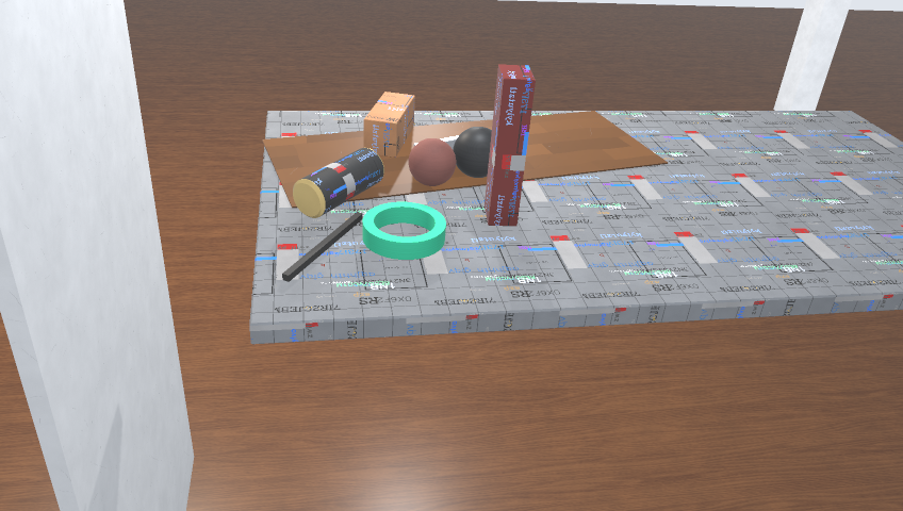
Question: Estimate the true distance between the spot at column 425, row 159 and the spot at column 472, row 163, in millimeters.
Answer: 73

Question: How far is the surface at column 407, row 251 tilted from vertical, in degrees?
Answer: 0

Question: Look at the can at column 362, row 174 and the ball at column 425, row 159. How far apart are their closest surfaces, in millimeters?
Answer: 36

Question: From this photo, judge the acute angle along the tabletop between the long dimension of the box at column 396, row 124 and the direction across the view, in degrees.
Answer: 80

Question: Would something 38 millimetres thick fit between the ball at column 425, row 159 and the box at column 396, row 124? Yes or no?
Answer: yes

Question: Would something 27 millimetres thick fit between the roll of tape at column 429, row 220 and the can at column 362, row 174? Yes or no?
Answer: yes

